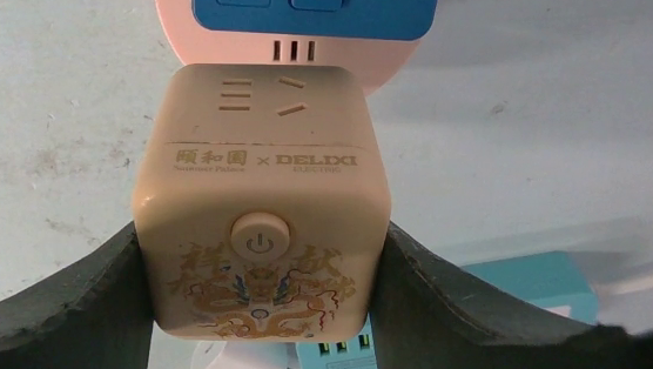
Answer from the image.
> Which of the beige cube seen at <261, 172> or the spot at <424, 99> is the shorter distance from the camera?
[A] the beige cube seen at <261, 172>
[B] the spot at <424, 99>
A
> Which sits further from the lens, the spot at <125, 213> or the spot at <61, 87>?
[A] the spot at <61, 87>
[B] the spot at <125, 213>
B
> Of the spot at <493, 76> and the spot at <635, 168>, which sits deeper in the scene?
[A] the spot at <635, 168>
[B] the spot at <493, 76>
A
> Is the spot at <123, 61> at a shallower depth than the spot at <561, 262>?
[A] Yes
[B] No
A
